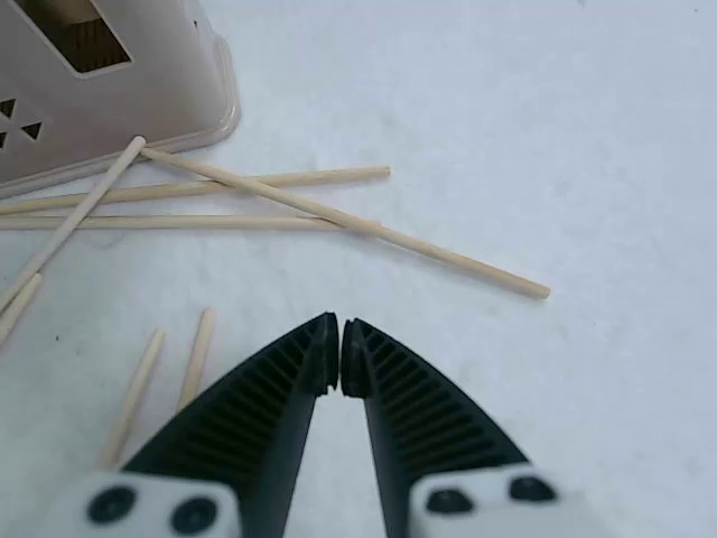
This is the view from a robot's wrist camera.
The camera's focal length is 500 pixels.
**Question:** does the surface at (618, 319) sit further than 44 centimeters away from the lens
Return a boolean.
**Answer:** False

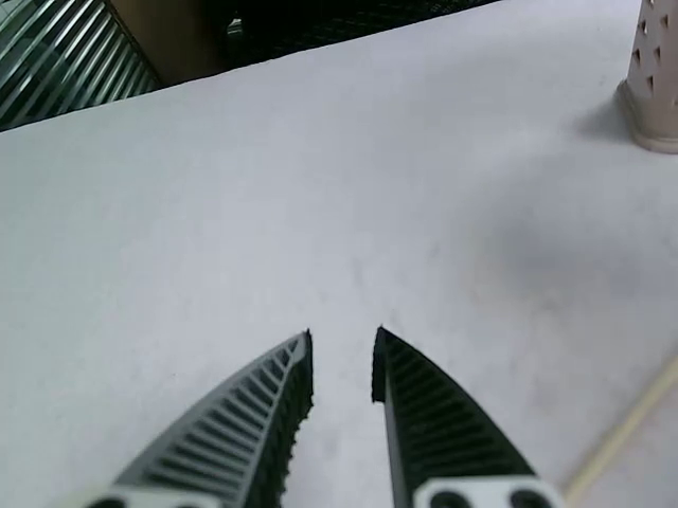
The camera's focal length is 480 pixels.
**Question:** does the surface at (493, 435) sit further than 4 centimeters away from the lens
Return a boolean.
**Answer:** True

